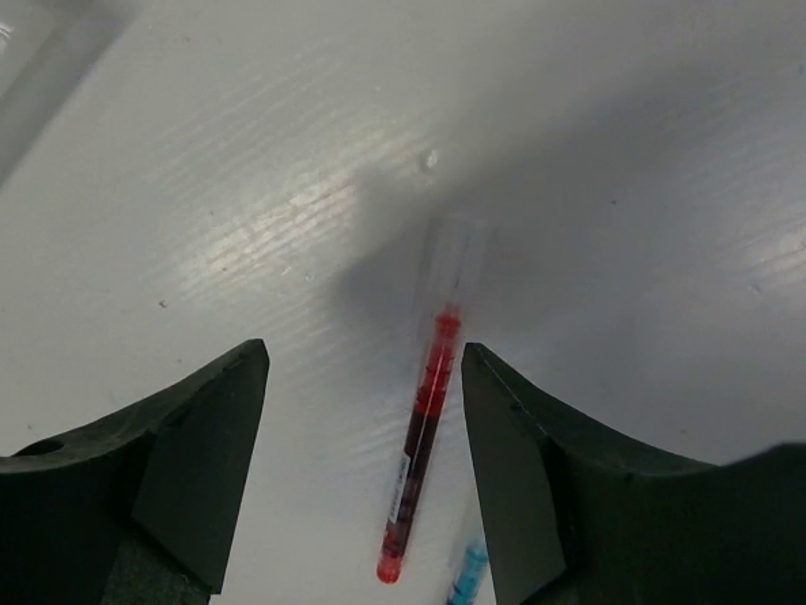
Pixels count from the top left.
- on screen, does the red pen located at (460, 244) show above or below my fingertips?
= above
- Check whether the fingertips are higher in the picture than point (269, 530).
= yes
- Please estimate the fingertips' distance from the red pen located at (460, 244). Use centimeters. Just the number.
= 5.1
